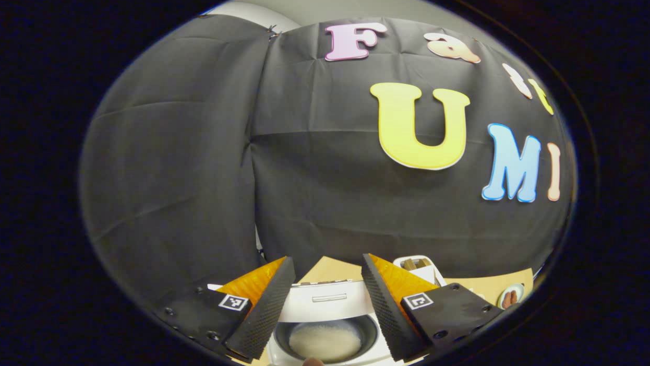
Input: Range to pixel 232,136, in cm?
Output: 60.5
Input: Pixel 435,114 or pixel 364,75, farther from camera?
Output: pixel 364,75
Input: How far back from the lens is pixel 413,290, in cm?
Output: 7.0
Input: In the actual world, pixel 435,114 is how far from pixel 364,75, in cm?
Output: 29.6
